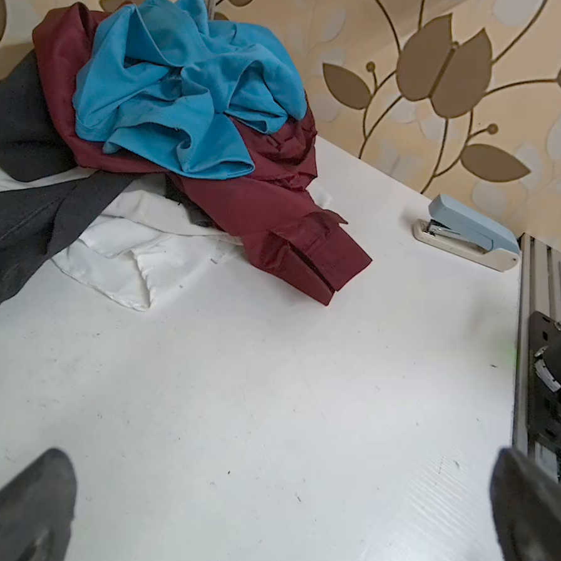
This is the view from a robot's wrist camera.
Need to know how long the stapler is before moving on. Tell me briefly.
I make the stapler about 14.5 cm.
Confirm or deny: the cloth located at (x=180, y=73) is wider than 42 cm. Return a boolean.
false
At what distance from the camera does the cloth located at (x=180, y=73) appear? Tell me briefly.
Around 47.0 cm.
distance camera the stapler
Tell me briefly.
Estimated at 60.3 cm.
